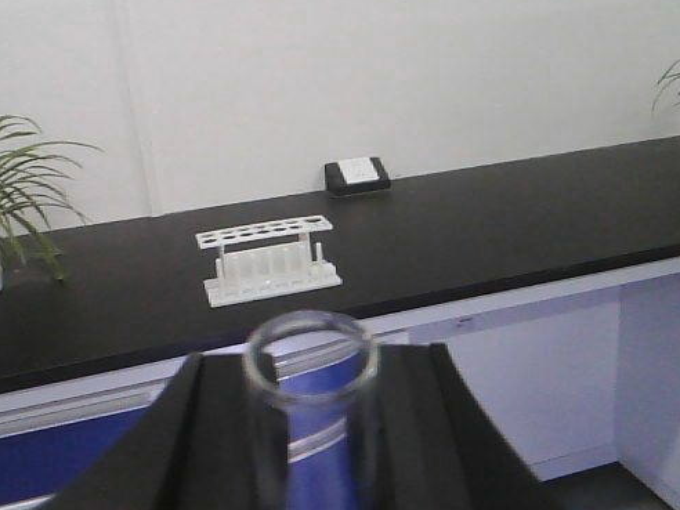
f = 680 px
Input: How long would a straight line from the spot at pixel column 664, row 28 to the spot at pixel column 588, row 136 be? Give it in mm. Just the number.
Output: 358
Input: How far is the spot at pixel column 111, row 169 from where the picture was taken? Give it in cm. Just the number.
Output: 157.6
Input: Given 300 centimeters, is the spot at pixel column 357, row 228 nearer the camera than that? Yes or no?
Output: yes
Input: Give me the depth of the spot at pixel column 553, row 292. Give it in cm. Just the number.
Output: 115.3
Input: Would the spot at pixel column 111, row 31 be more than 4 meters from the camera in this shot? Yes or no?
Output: no
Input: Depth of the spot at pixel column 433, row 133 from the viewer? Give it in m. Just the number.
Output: 1.803
